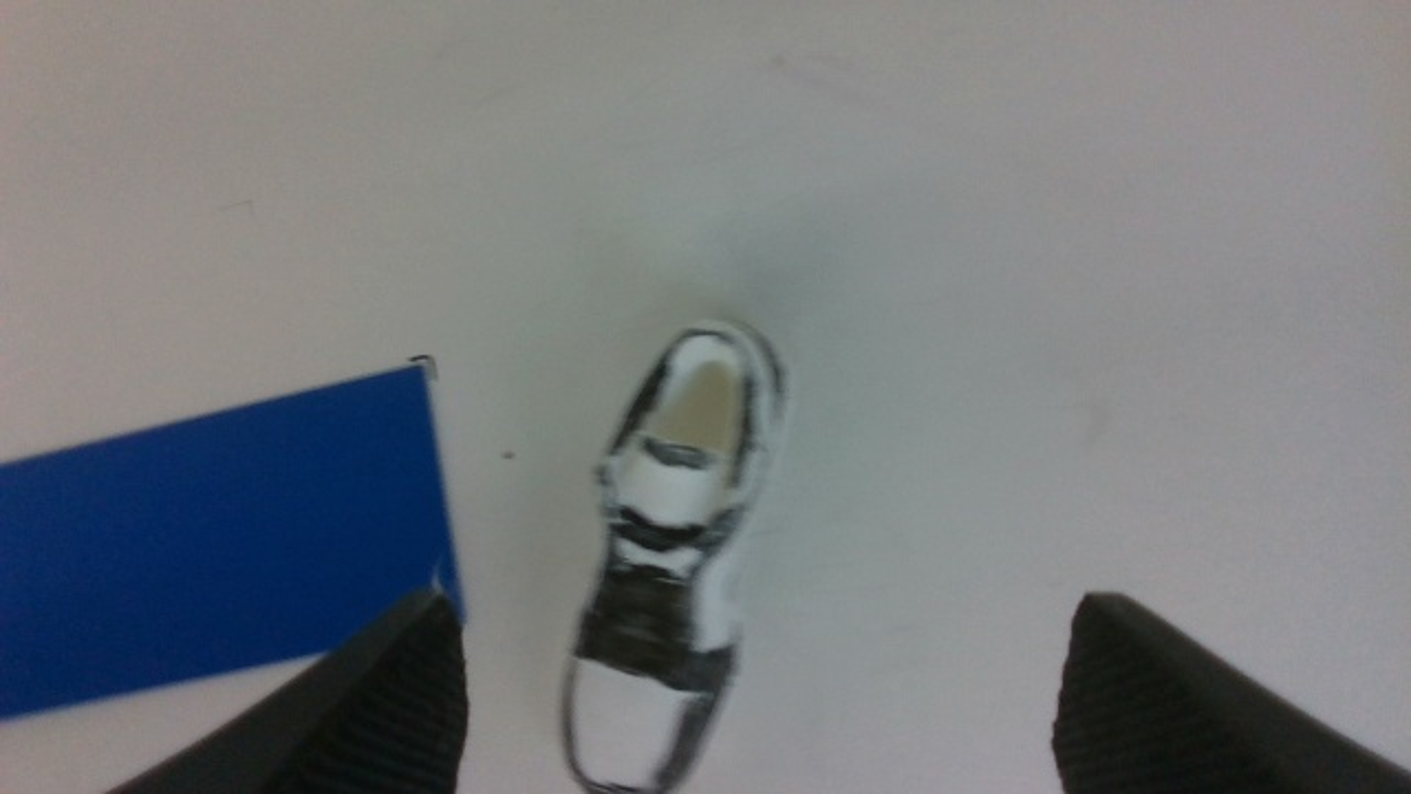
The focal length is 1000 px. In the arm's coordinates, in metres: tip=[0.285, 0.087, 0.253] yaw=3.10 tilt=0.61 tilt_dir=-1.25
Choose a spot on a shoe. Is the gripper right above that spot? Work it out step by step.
Shoe: at (673, 541)
Where the gripper would land: (888, 627)
Gap right in the image ≈ -0.060 m
Gap up in the image ≈ 0.027 m
Image right, in the arm's axes = (cos(yaw), sin(yaw)) = (cos(3.10), sin(3.10)) = (-0.999, 0.042)
Image up, in the arm's axes = (-sin(yaw), cos(yaw)) = (-0.042, -0.999)
Move = gap right × image right + gap up × image up = -0.060 × (-0.999, 0.042) + 0.027 × (-0.042, -0.999) = (0.059, -0.029) m
Target = tip + move = (0.285, 0.087) + (0.059, -0.029) = (0.344, 0.058) m
Distance to move = √(0.059² + (-0.029)²) = 0.066 m
Lined up (within 0.02 m)? 0.066 ≥ 0.02, so no
